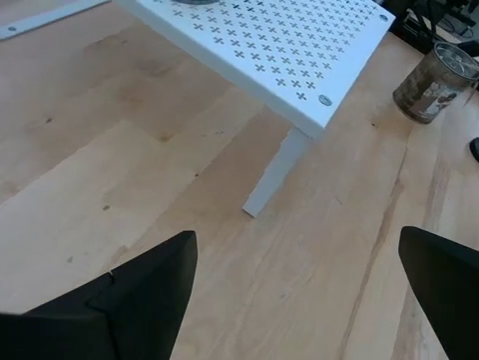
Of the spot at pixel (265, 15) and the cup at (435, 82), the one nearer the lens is the spot at pixel (265, 15).
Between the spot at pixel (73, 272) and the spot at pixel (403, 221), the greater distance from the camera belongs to the spot at pixel (403, 221).
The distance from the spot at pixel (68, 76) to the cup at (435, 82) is 44.9 cm.
